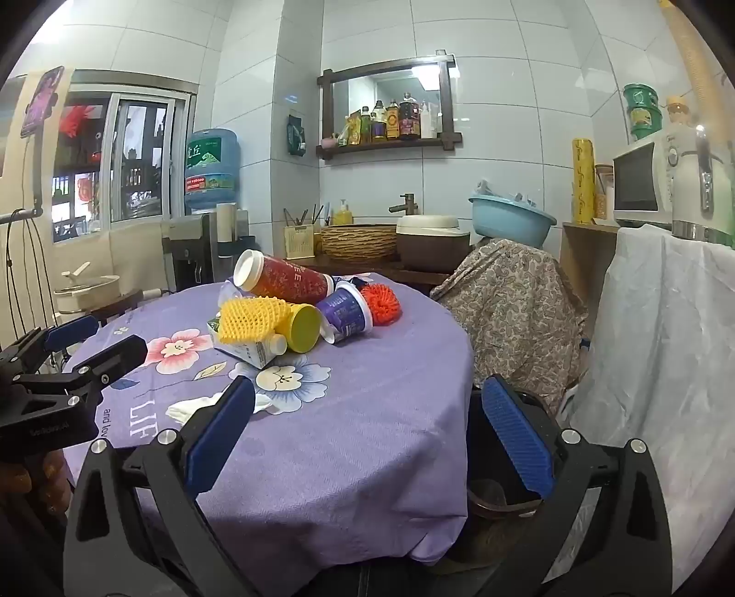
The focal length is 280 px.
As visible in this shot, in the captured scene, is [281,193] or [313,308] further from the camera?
[281,193]

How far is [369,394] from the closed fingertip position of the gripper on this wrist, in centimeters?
18.4

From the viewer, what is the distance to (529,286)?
0.782 m

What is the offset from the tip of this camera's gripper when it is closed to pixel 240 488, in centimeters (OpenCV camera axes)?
(-10.1, 11.3, 3.9)

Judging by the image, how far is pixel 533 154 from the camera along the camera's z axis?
3.348ft

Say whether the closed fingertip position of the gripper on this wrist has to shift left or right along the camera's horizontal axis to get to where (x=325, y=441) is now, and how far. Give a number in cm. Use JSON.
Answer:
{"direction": "left", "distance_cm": 3.9}

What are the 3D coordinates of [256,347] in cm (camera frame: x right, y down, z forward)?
(-14.1, 6.3, 33.3)

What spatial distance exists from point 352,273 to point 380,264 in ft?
0.369

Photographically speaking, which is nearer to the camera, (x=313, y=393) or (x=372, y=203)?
(x=313, y=393)

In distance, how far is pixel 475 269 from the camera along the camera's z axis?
2.769ft

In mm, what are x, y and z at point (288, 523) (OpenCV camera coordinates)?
(-58, 165, 152)

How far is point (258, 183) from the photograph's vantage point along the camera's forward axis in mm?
1173

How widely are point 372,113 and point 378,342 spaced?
125.9 centimetres

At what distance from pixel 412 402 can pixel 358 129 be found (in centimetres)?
134.8

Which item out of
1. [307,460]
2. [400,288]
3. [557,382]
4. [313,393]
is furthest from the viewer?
[557,382]

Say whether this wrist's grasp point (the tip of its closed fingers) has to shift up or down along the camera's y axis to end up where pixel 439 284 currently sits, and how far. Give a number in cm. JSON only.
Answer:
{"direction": "up", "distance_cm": 7.9}

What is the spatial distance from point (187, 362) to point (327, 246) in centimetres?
83.0

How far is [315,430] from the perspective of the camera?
24.2cm

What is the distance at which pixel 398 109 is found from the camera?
1126mm

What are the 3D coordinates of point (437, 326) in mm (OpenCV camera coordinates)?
(113, 48, 455)

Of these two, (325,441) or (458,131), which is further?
(458,131)

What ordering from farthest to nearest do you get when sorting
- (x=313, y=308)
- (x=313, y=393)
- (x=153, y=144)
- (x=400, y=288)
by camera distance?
(x=153, y=144), (x=400, y=288), (x=313, y=308), (x=313, y=393)

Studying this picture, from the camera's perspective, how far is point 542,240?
862 mm

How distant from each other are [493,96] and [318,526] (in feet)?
5.094

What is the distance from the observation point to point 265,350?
345 millimetres

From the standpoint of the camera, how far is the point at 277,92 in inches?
41.05

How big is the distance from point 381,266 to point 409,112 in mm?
758
